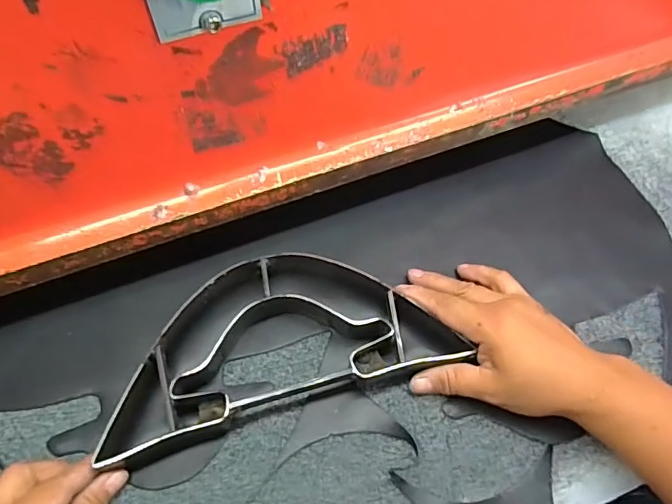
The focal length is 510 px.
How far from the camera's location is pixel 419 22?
13.74 inches

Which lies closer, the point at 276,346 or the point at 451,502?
the point at 451,502

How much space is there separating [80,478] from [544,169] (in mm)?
471

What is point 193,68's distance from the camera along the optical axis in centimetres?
30.7

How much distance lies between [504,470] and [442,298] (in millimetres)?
127

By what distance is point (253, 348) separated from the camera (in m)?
0.40

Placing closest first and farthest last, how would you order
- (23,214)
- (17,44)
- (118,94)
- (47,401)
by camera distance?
(17,44) → (118,94) → (23,214) → (47,401)

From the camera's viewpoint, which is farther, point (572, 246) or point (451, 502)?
point (572, 246)

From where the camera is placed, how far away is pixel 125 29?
0.889 ft

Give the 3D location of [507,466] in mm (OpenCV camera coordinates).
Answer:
(120, 151, 355)

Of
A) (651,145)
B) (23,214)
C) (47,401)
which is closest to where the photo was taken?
(23,214)

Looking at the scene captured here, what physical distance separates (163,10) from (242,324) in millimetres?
228

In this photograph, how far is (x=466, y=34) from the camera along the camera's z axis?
0.38 meters

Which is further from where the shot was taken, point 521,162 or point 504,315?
point 521,162

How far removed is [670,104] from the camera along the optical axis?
53.7 cm

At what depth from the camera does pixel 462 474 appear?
0.35 metres

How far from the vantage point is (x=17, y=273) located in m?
0.36

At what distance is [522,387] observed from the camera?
13.36 inches

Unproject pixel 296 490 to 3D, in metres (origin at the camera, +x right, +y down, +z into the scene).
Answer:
(-0.027, 0.163, 0.346)

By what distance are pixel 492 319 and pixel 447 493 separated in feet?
0.40

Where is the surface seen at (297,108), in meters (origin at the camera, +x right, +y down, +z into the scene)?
(-0.028, -0.104, 0.366)

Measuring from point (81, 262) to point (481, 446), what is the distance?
1.050 feet

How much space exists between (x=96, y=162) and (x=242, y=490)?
0.24m
